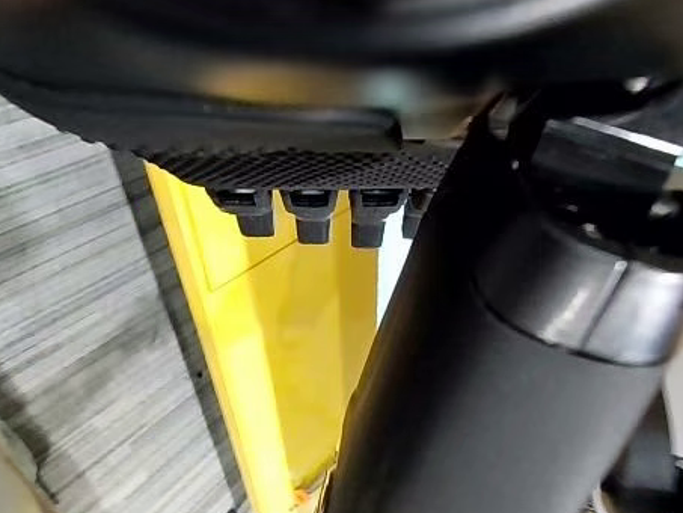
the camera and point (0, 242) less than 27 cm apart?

No.

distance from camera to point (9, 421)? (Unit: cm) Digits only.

68.6

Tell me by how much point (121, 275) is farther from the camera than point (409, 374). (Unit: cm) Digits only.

70.1

